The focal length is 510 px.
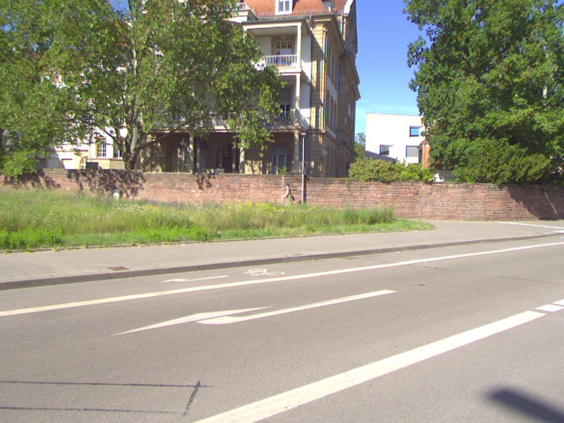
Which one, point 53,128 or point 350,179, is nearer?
point 350,179

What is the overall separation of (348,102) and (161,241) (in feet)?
154

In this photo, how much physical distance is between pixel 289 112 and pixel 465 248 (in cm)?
2573

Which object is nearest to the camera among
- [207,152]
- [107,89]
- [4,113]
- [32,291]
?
[32,291]

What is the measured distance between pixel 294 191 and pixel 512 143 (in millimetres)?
13742

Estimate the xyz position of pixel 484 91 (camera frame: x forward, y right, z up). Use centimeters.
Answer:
(3410, 1333, 758)

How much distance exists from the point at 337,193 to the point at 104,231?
60.2 ft

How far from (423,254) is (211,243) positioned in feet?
19.1

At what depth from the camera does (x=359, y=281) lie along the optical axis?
9.44 metres

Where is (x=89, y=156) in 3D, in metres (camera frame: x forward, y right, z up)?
(69.35, -26.91, 7.44)

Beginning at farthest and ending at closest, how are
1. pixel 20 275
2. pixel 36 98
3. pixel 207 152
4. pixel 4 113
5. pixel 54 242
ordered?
pixel 207 152, pixel 4 113, pixel 36 98, pixel 54 242, pixel 20 275

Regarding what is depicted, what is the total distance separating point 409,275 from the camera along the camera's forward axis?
33.6 ft

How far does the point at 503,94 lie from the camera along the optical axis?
34157 mm

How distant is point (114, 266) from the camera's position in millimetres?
9701

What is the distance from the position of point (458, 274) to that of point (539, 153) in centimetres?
2522

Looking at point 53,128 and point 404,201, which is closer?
point 404,201

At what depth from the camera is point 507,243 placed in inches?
705

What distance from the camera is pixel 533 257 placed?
46.0 feet

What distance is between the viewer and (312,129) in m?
42.2

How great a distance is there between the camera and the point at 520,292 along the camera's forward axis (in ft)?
28.1

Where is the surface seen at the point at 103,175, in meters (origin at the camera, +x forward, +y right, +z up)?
(32.46, -11.69, 2.23)

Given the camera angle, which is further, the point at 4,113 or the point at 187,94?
the point at 187,94

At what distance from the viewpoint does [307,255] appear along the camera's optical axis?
1278cm
